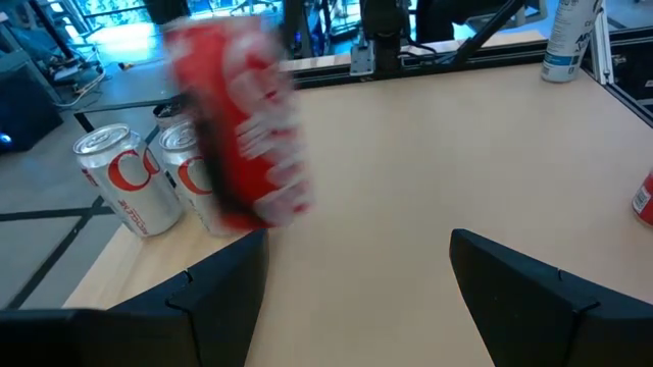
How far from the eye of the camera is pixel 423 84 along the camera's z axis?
687 millimetres

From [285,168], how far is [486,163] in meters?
0.364

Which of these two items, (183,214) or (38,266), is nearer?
(183,214)

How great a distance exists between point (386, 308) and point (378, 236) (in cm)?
9.6

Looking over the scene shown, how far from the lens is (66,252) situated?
1690mm

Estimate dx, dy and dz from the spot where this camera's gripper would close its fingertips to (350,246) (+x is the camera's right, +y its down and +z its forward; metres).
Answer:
(0.015, 0.054, 0.292)

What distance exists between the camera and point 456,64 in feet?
2.256

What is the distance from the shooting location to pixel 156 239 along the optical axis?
39.3 centimetres

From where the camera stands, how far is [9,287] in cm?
155.3

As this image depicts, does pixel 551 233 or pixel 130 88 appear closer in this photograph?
pixel 551 233

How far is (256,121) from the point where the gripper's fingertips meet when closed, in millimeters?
113

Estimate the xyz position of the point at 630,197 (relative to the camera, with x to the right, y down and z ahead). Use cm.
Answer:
(35.7, 1.3, 38.8)

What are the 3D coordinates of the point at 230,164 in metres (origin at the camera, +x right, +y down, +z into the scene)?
(-0.059, -0.013, 0.197)

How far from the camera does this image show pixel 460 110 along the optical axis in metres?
0.585

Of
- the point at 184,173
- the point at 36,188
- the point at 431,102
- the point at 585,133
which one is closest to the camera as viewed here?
the point at 184,173

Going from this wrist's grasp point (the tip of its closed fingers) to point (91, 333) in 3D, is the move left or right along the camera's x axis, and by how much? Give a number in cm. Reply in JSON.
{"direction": "left", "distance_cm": 3.7}

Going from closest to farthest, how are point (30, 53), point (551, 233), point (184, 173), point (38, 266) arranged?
point (184, 173)
point (551, 233)
point (38, 266)
point (30, 53)

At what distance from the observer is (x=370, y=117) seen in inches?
24.37

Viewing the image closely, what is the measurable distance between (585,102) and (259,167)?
1.932 feet

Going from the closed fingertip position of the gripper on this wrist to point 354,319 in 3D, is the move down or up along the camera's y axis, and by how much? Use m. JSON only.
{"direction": "down", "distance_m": 0.114}

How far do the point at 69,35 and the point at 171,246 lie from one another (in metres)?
4.471

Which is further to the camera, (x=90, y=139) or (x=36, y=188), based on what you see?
(x=36, y=188)

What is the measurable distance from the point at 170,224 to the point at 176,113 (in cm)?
13.4

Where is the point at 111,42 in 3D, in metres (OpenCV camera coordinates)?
(-2.487, -1.648, 3.724)

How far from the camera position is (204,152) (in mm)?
194

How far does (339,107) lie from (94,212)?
1.918 meters

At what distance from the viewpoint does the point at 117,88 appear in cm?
331.6
